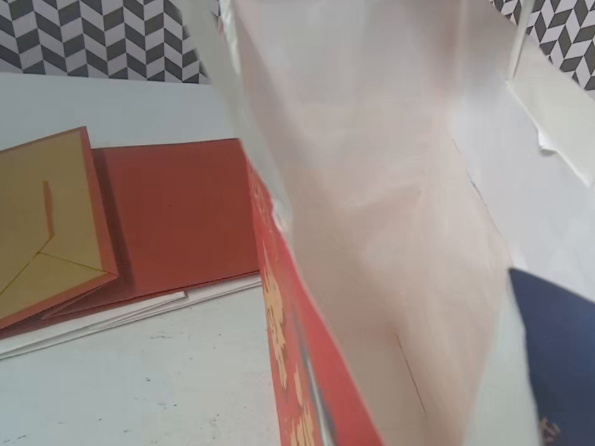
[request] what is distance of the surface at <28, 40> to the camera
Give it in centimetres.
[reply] 58.6 cm
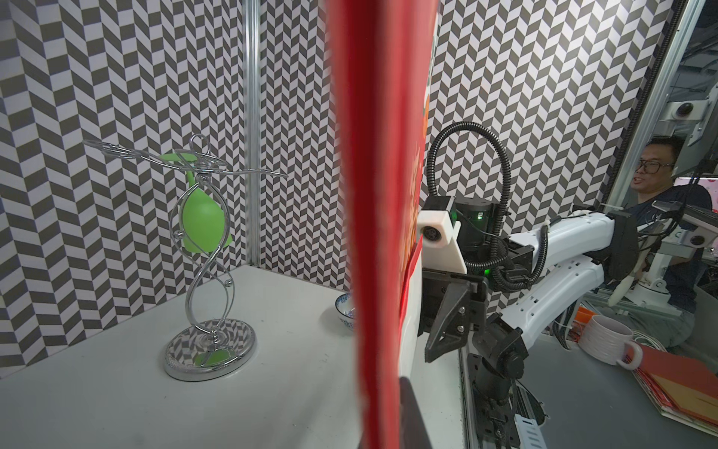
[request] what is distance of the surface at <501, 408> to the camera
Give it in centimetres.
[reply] 45.9 cm
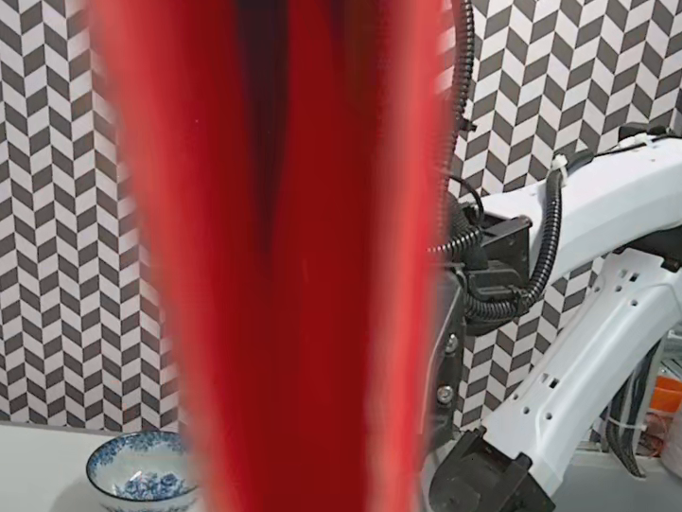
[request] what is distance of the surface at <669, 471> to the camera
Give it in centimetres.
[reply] 79.0 cm
